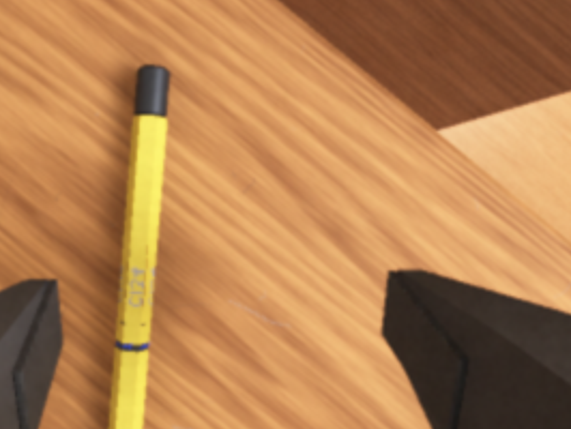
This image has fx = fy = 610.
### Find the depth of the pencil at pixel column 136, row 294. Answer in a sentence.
I'd say 16.2 centimeters.

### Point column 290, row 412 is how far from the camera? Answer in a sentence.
That's 17.9 centimeters.

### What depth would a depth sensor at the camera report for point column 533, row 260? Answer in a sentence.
It's about 19.0 centimeters away.

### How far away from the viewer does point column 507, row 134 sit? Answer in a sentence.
It's roughly 118.4 centimeters from the lens.

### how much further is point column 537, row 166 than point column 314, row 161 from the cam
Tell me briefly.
Just about 101.5 centimeters.

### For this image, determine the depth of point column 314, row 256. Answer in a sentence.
It's 17.9 centimeters away.

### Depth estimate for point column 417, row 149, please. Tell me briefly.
18.4 centimeters or so.

